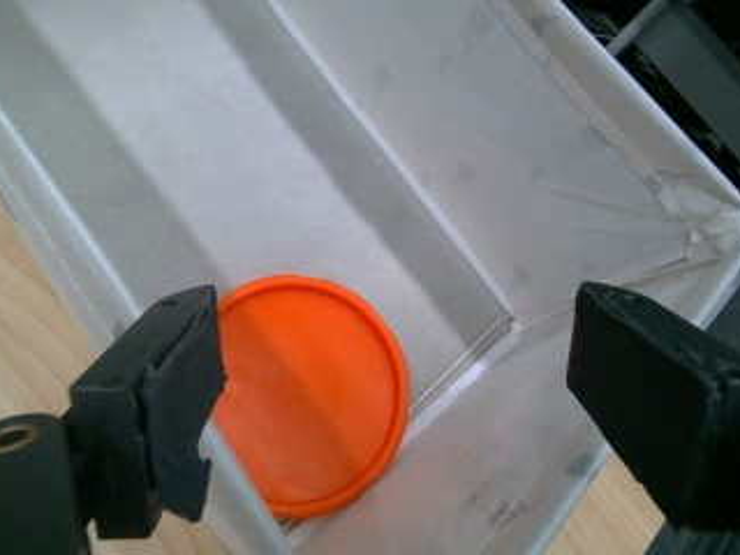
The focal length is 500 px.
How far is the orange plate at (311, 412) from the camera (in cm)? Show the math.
Physical size ≈ 14.9 cm
Edge pixels: (306, 517), (317, 280)
Apparent size = sqrt((317 - 306)^2 + (517 - 280)^2) = 237 px
Distance = focal length * physical size / apparent size = 500 * 14.9 / 237 = 31.4 cm
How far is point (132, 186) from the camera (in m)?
0.35
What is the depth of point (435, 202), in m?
0.42
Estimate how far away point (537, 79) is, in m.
0.31
